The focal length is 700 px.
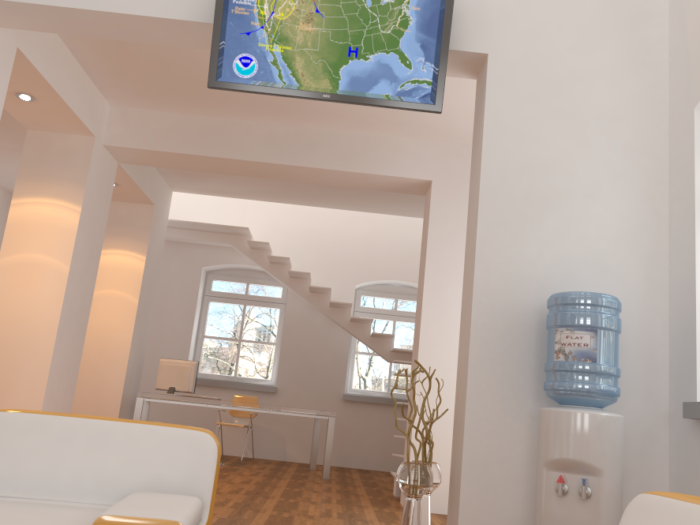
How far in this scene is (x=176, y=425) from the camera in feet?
9.00

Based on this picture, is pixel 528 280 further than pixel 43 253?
No

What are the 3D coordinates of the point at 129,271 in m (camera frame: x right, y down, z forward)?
(-2.65, 0.11, 8.45)

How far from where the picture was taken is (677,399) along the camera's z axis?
12.3ft

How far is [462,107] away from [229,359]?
7.63 m

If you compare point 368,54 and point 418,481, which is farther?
point 368,54

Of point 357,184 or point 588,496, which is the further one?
point 357,184

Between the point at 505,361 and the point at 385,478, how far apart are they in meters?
5.50

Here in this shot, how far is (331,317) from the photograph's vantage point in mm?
9662

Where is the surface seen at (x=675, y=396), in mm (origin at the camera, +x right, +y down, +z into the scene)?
(1764, 727, 3793)

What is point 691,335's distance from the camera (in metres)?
3.68

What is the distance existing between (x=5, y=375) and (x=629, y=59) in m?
5.43

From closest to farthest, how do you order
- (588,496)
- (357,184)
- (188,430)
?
(188,430) < (588,496) < (357,184)

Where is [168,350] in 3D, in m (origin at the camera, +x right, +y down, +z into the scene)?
(-2.62, 1.27, 10.18)

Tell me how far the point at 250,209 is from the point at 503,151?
6.94 meters

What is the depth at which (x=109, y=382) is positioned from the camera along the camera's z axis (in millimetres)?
8183

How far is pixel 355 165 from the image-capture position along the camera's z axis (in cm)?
667

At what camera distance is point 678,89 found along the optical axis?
4112 millimetres

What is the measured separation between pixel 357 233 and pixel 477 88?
614 centimetres

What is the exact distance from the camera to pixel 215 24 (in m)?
4.07

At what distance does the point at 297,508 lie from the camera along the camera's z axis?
218 inches

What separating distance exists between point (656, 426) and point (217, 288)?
957 cm

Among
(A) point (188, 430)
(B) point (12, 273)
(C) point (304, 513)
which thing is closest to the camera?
(A) point (188, 430)
